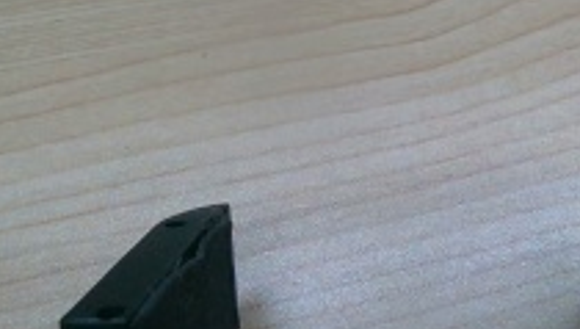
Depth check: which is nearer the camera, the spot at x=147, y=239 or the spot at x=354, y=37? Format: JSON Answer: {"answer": "spot at x=147, y=239"}
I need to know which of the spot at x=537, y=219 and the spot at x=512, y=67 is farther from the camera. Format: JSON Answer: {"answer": "spot at x=512, y=67"}
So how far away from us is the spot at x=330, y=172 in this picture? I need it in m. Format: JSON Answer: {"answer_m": 0.123}
